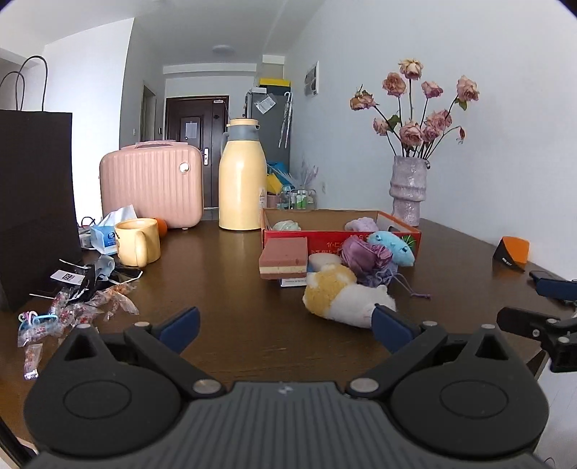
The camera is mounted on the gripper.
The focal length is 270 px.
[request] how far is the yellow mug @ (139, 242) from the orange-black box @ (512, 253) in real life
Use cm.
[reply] 88.8
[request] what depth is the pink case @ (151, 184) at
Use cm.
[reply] 64.9
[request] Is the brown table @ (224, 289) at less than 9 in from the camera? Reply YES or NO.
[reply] NO.
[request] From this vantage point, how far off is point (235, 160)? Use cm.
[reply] 69.0
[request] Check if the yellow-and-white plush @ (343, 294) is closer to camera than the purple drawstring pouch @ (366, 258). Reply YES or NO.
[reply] YES.
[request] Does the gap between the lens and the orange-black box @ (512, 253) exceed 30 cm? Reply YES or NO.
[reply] YES.
